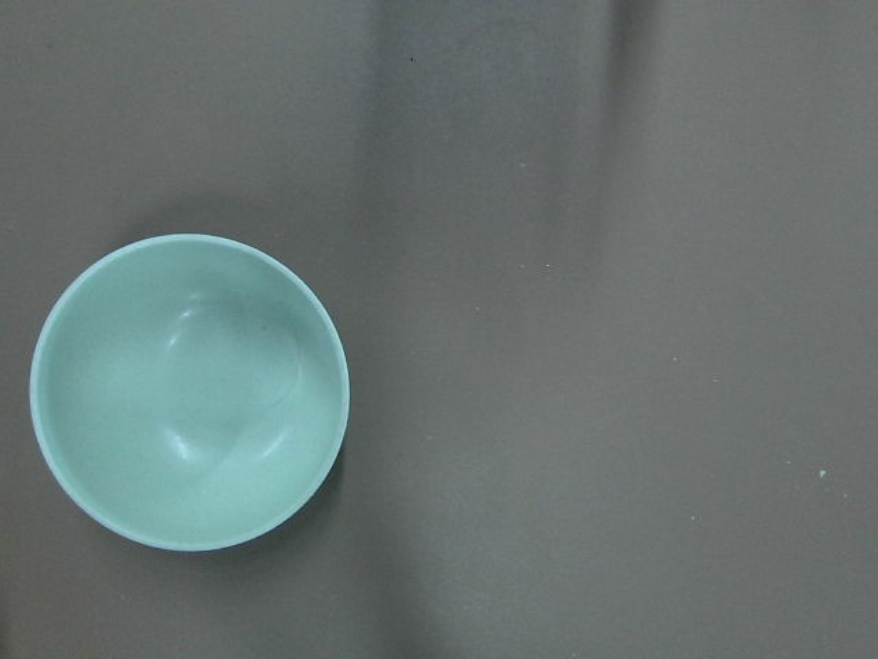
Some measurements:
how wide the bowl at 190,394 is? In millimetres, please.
133mm
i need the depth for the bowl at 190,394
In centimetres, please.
32.0cm
